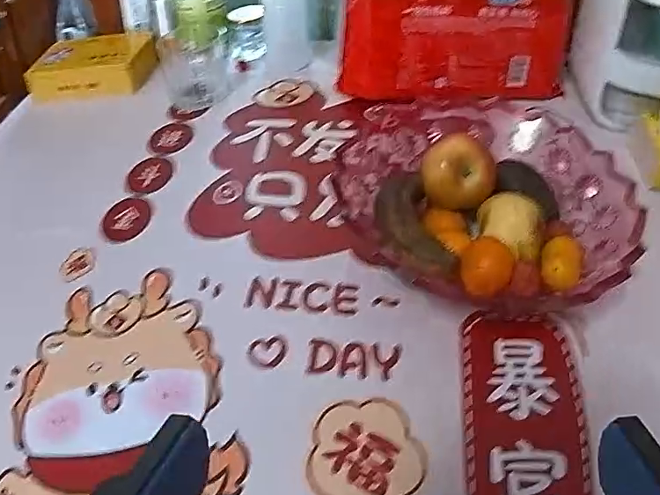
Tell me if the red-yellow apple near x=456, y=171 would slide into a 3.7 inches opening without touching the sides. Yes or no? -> Yes
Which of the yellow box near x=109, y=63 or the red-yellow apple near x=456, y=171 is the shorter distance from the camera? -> The red-yellow apple
